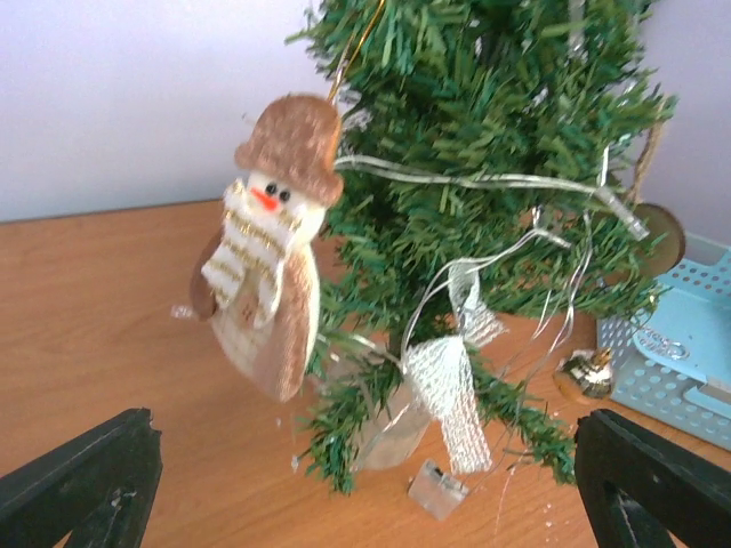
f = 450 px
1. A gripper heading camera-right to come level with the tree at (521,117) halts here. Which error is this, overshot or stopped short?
stopped short
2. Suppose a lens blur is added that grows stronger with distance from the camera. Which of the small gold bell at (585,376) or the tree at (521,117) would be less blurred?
the tree
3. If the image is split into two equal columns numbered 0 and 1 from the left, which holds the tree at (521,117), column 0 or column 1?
column 1
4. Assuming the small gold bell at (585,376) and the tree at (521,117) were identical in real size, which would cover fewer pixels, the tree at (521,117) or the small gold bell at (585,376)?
the small gold bell
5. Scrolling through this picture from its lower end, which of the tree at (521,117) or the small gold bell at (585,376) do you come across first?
the small gold bell
